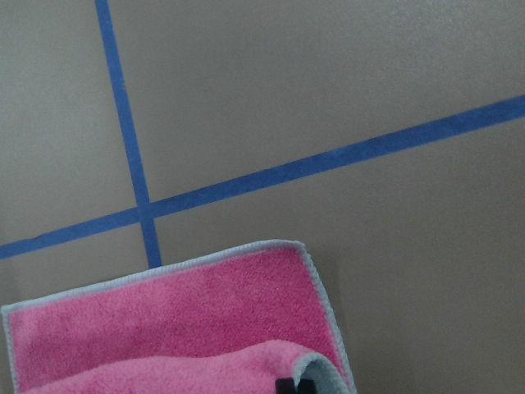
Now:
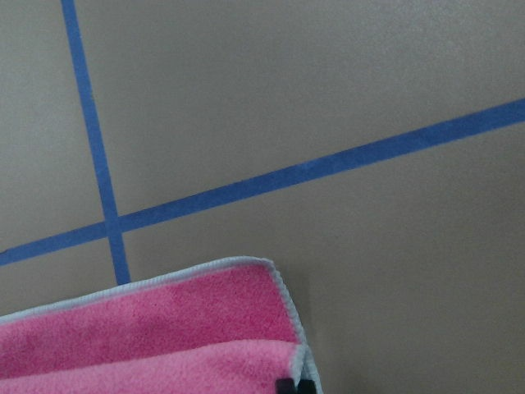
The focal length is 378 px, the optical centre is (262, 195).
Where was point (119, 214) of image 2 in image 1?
[151, 200]
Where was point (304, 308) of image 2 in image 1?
[333, 290]
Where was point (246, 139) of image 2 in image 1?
[276, 127]
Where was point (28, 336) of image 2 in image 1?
[62, 318]
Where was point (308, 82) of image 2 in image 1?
[338, 71]
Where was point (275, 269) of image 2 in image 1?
[305, 252]
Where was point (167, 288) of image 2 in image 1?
[199, 271]
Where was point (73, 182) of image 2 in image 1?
[106, 170]
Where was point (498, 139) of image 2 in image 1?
out of view
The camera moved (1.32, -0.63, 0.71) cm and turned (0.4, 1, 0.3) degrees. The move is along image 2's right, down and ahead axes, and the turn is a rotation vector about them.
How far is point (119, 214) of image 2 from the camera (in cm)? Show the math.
Match in image 1: (151, 200)
Lens distortion: small
Without the rotation = (151, 200) rotated by (-0.4, -1, -0.3) degrees = (144, 203)
Disparity in x = 144 - 119 = 25 px
Pixels from centre = 144 - 262 = -118 px
Depth = (focal length * move right - pixels from centre * move ahead) / disparity = (378 * 1.32 - (-118) * 0.71) / 25 = (498.96 - (-83.78)) / 25 = 582.74 / 25 = 23.3 cm
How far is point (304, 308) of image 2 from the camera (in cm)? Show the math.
Match in image 1: (333, 290)
Lens distortion: small
Without the rotation = (333, 290) rotated by (-0.4, -1, -0.3) degrees = (327, 292)
Disparity in x = 327 - 304 = 23 px
Pixels from centre = 327 - 262 = 65 px
Depth = (focal length * move right - pixels from centre * move ahead) / disparity = (378 * 1.32 - 65 * 0.71) / 23 = (498.96 - 46.15) / 23 = 452.81 / 23 = 19.7 cm
